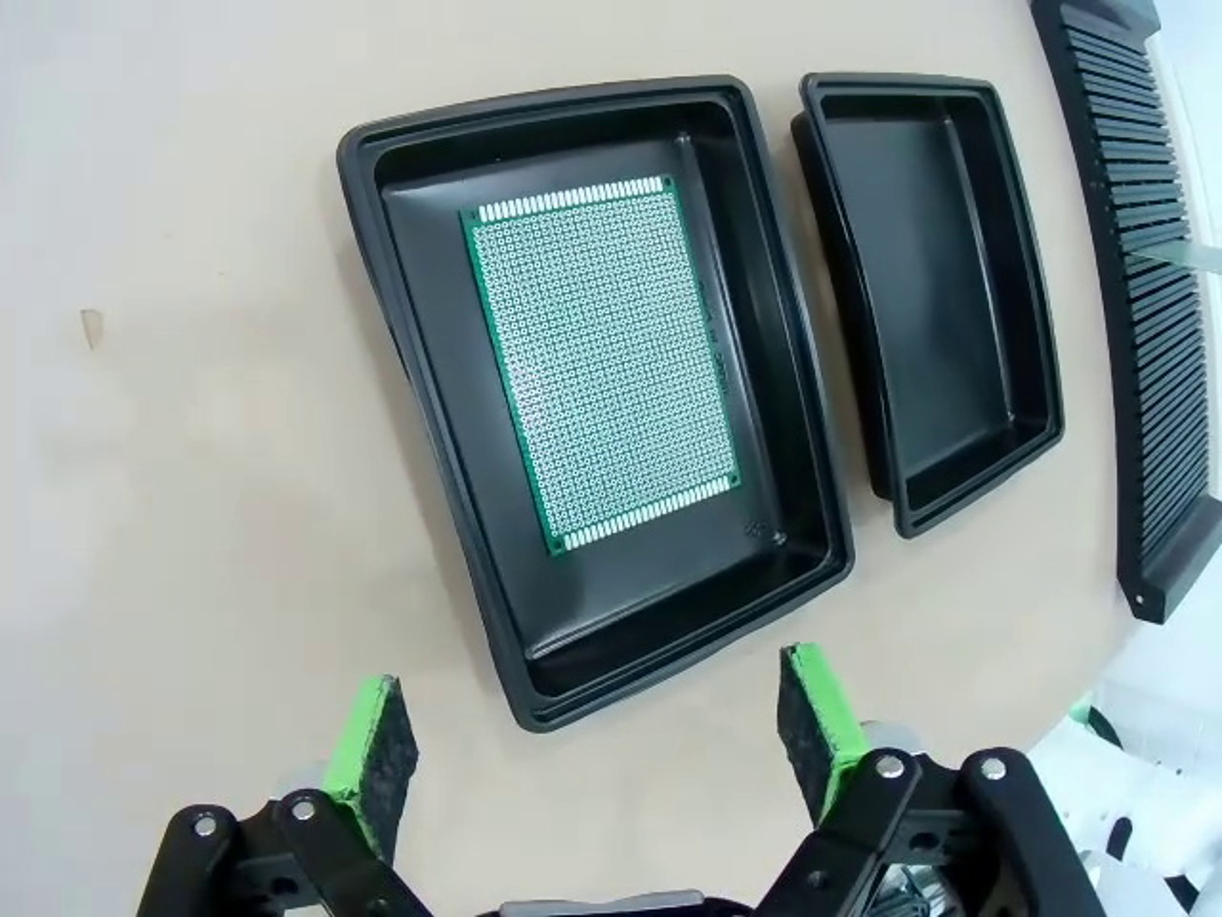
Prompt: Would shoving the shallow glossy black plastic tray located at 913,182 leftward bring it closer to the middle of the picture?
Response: yes

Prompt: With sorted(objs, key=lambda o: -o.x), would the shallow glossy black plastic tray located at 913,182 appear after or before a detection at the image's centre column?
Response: before

